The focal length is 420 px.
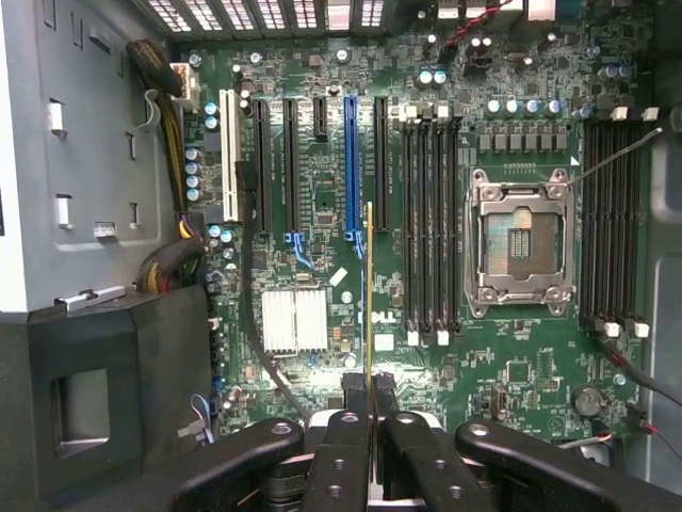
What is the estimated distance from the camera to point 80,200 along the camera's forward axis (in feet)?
0.607

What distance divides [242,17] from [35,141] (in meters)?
0.152

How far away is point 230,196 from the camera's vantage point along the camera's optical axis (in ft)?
0.913

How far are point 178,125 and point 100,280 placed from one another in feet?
0.412

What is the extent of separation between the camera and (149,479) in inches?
3.11

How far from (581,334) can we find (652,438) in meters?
0.089

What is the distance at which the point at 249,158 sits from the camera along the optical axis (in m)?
0.288

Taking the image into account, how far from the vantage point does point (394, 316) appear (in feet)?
0.977

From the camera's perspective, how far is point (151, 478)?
0.079m

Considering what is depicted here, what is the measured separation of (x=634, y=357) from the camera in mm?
299

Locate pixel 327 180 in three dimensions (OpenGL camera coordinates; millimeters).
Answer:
(-8, 56, -291)

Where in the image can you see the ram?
(370, 289)

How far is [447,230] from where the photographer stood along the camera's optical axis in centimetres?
29.1

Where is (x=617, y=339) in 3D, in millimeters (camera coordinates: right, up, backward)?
(198, -56, -296)

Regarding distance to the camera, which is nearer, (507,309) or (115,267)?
(115,267)

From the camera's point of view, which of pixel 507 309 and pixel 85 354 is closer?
pixel 85 354

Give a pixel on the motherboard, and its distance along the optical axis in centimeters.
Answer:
(321, 181), 29.1 centimeters

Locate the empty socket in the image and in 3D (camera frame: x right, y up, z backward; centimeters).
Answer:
(522,245), at (12.7, 1.1, -29.0)

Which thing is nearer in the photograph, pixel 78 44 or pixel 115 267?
pixel 78 44

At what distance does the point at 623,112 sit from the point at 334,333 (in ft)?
0.786
